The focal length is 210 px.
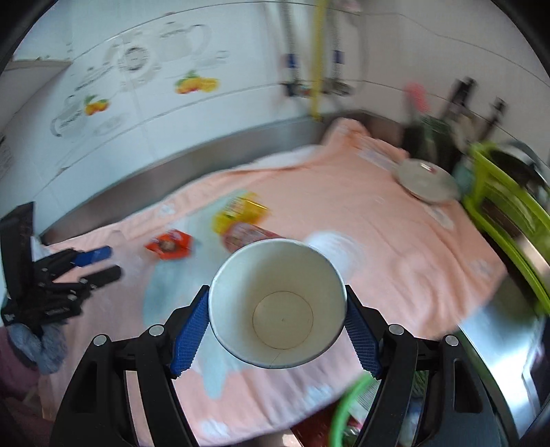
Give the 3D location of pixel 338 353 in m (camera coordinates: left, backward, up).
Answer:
(-0.083, -0.234, -0.155)

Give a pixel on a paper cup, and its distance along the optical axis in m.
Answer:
(277, 302), 0.122 m

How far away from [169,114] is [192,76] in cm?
10.3

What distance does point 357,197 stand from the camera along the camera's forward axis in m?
0.437

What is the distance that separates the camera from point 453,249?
29.0 cm

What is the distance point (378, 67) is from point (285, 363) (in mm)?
713

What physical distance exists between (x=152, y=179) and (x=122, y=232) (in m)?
0.153

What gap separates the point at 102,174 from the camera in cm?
38.4

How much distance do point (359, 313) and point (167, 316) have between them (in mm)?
311

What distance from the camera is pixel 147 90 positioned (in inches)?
12.73

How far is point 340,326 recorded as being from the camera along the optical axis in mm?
99

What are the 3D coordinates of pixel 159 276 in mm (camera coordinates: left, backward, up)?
(214, -348, -80)

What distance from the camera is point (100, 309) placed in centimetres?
29.8

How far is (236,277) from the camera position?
4.79 inches

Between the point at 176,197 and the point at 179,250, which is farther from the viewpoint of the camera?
the point at 176,197

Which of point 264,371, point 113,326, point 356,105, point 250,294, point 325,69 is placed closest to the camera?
point 250,294

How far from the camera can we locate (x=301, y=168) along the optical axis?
0.534m

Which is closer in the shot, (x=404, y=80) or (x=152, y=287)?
(x=152, y=287)
